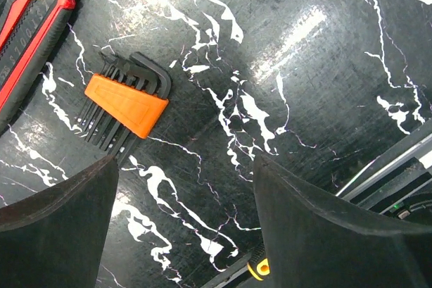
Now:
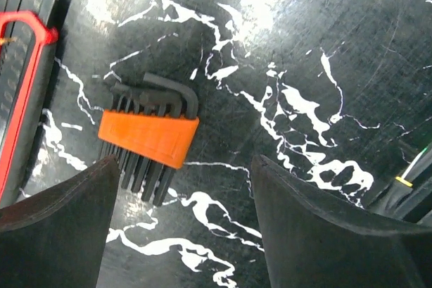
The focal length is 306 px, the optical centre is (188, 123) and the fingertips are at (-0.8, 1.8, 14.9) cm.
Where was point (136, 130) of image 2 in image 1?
[115, 95]
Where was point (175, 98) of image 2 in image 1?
[152, 77]
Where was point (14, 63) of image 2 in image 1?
[35, 17]
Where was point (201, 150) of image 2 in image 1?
[165, 129]
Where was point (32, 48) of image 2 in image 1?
[52, 9]
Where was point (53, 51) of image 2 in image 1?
[68, 16]
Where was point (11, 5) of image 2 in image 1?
out of view
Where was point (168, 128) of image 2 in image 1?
[141, 101]
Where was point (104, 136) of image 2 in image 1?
[89, 94]
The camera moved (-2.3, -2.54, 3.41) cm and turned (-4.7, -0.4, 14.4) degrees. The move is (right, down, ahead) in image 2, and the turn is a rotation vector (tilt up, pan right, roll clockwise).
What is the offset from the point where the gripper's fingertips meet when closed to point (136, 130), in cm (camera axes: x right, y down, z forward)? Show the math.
Same point in image 1: (115, 95)
Lens distortion: small
With the camera's turn undone = (115, 95) rotated by (4.7, 0.4, -14.4) degrees = (109, 89)
Parallax in y = 89 - 130 = -41 px
Pixels from centre = 89 - 123 = -34 px
Depth = (focal length · move down - pixels from centre · move ahead) / parallax = (306 · (-2.54) - (-34) · 3.41) / (-41) = (-777.24 - (-115.94)) / (-41) = -661.3 / (-41) = 16.1 cm
Right of the camera = (x - centre x) · depth / focal length = (136 - 188) · 16.1 / 306 = -2.7 cm
Down from the camera = (y - centre y) · depth / focal length = (130 - 123) · 16.1 / 306 = 0.4 cm
Offset = (right, down, depth) - fingertips = (-2.7, 0.4, 16.1) - (-0.8, 1.8, 14.9) = (-1.9, -1.4, 1.2) cm
Between the fingers? no
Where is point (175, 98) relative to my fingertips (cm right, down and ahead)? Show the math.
Same point in image 1: (152, 77)
Lens distortion: small
With the camera's turn undone = (152, 77) rotated by (4.7, 0.4, -14.4) degrees = (140, 62)
Parallax in y = 62 - 98 = -36 px
Pixels from centre = 62 - 123 = -61 px
Depth = (focal length · move down - pixels from centre · move ahead) / parallax = (306 · (-2.54) - (-61) · 3.41) / (-36) = (-777.24 - (-208.01)) / (-36) = -569.23 / (-36) = 15.8 cm
Right of the camera = (x - centre x) · depth / focal length = (175 - 188) · 15.8 / 306 = -0.7 cm
Down from the camera = (y - centre y) · depth / focal length = (98 - 123) · 15.8 / 306 = -1.3 cm
Offset = (right, down, depth) - fingertips = (-0.7, -1.3, 15.8) - (-0.8, 1.8, 14.9) = (0.1, -3.1, 0.9) cm
Between the fingers? no
